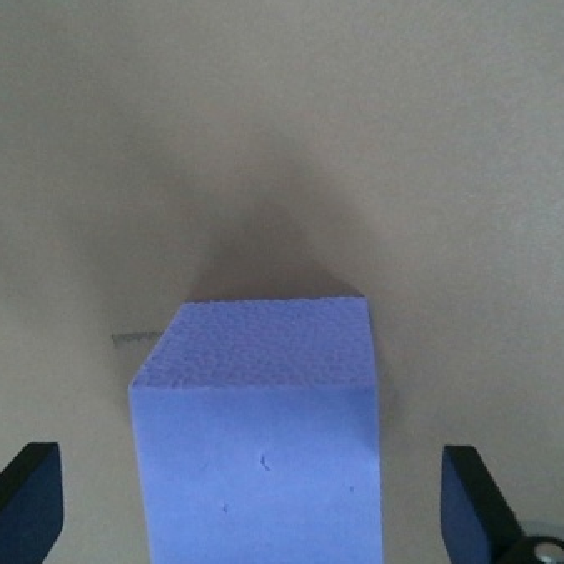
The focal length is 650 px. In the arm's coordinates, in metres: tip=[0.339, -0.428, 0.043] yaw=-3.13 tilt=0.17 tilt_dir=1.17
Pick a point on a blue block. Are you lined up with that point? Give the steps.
Blue block: pixel (256, 414)
Spot straight below the gripper: (251, 481)
Gap right in the picture ≈ 0.003 m
Gap up in the picture ≈ 0.026 m
Picture right, in the arm's axes = (cos(yaw), sin(yaw)) = (cos(-3.13), sin(-3.13)) = (-1.000, -0.012)
Picture up, in the arm's axes = (-sin(yaw), cos(yaw)) = (0.012, -1.000)
Move = gap right × picture right + gap up × picture up = 0.003 × (-1.000, -0.012) + 0.026 × (0.012, -1.000) = (-0.003, -0.026) m
New position = tip + move = (0.339, -0.428) + (-0.003, -0.026) = (0.336, -0.454) m
Length of the move = √((-0.003)² + (-0.026)²) = 0.026 m
Lined up (within 0.02 m)? 0.026 ≥ 0.02, so no
